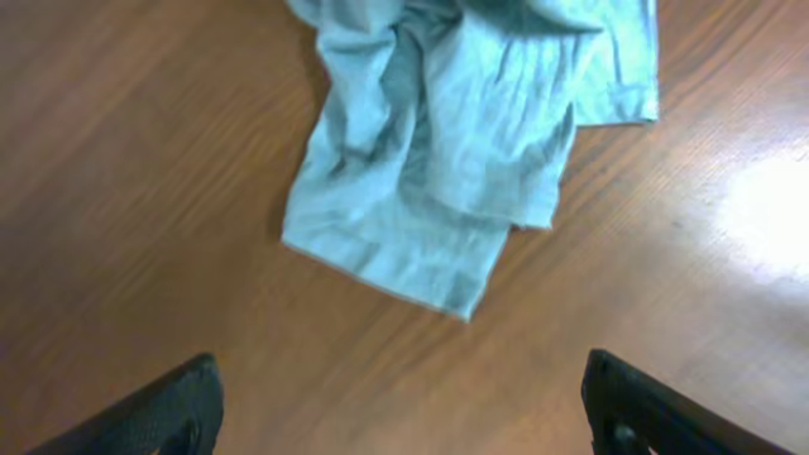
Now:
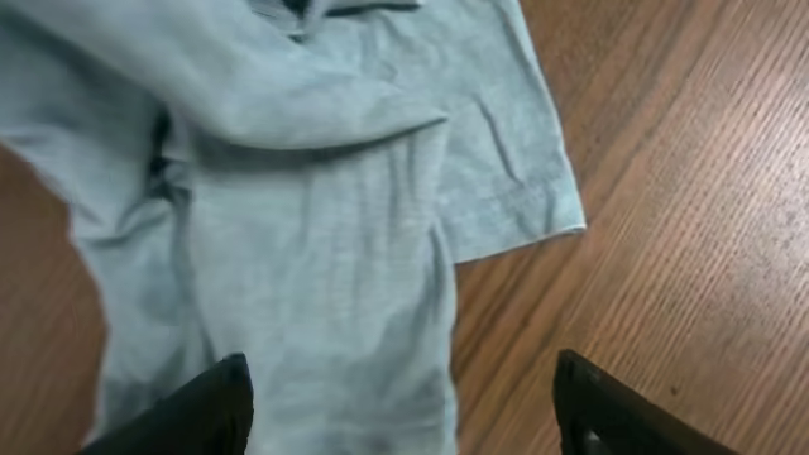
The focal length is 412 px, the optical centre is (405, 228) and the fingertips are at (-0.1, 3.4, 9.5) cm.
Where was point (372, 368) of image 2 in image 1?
[513, 168]
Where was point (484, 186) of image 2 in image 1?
[602, 85]
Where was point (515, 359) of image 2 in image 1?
[591, 188]
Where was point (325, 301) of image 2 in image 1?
[504, 117]
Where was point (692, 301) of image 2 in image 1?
[697, 178]
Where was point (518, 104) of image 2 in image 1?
[636, 40]
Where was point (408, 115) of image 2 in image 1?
[587, 19]
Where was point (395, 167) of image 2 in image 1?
[564, 51]
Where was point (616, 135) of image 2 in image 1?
[684, 77]
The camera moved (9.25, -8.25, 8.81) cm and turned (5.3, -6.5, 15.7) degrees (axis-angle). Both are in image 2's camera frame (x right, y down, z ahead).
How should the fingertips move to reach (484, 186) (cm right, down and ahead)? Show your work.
Same point in image 1: (602, 85)
Lens distortion: small
Without the rotation = (602, 85) rotated by (-5.3, 6.5, -15.7) degrees = (611, 64)
Shift in x = 611 - 484 = 127 px
Pixels from centre = 611 - 405 = 206 px
Depth = (focal length * move right - pixels from centre * move ahead) / shift = (412 * 9.25 - 206 * 8.81) / 127 = (3811 - 1814.86) / 127 = 1996.14 / 127 = 15.7 cm
Right of the camera = (x - centre x) * depth / focal length = (484 - 405) * 15.7 / 412 = 3.0 cm
Down from the camera = (y - centre y) * depth / focal length = (186 - 228) * 15.7 / 412 = -1.6 cm
From the fingertips = (right, down, depth) - fingertips = (3.0, -1.6, 15.7) - (-0.1, 3.4, 9.5) = (3.1, -5.0, 6.2) cm
Would the fingertips close on that exact spot? no
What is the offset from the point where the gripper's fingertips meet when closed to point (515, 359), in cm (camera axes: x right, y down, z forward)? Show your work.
Same point in image 1: (591, 188)
Lens distortion: small
Without the rotation = (591, 188) rotated by (-5.3, 6.5, -15.7) degrees = (634, 167)
Shift in y = 167 - 359 = -192 px
Pixels from centre = 167 - 228 = -61 px
Depth = (focal length * move down - pixels from centre * move ahead) / shift = (412 * (-8.25) - (-61) * 8.81) / (-192) = (-3399 - (-537.41)) / (-192) = -2861.59 / (-192) = 14.9 cm
Right of the camera = (x - centre x) * depth / focal length = (515 - 405) * 14.9 / 412 = 4.0 cm
Down from the camera = (y - centre y) * depth / focal length = (359 - 228) * 14.9 / 412 = 4.7 cm
From the fingertips = (right, down, depth) - fingertips = (4.0, 4.7, 14.9) - (-0.1, 3.4, 9.5) = (4.1, 1.3, 5.4) cm
Would the fingertips close on that exact spot? no
